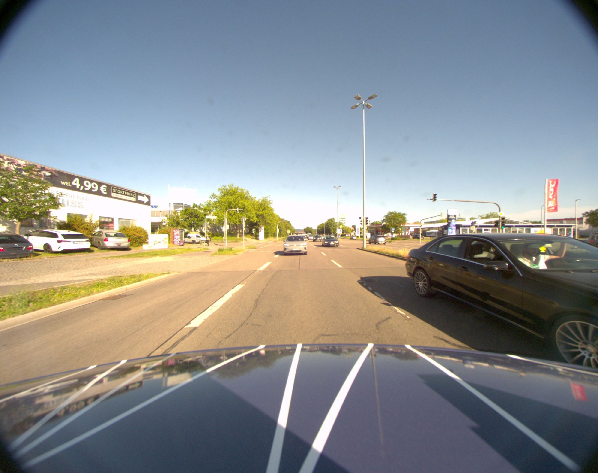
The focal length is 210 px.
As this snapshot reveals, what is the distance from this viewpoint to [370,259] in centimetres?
1327

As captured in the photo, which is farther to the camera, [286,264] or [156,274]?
[286,264]

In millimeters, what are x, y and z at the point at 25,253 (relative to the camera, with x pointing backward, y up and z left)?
(-10937, -777, 14311)

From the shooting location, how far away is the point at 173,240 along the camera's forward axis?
1012 inches

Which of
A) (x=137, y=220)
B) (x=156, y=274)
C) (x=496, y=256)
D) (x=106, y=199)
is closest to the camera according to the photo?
(x=496, y=256)

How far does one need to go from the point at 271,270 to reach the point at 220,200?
207ft

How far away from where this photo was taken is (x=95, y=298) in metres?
5.77

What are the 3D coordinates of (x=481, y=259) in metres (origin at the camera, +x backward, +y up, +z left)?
(-4.77, -0.47, -4.12)

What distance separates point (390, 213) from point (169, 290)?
203 ft

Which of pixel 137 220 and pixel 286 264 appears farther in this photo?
pixel 137 220

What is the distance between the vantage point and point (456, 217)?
52.6 metres

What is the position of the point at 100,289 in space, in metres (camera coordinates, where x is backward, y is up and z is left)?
(-6.74, -1.63, 6.41)

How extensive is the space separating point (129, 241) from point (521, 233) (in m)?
86.1

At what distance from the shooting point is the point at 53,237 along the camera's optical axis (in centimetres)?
1303

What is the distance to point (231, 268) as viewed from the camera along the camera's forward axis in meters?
11.3

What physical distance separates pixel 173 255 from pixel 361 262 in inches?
552

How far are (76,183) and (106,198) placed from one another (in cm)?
316

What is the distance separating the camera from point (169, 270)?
34.5 ft

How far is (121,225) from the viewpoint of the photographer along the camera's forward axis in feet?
60.9

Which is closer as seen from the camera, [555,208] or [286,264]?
[286,264]

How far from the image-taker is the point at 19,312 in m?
4.56

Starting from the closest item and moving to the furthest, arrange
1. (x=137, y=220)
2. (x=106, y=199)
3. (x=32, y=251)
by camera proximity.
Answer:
(x=32, y=251) < (x=106, y=199) < (x=137, y=220)

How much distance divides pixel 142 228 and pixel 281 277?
21200 mm
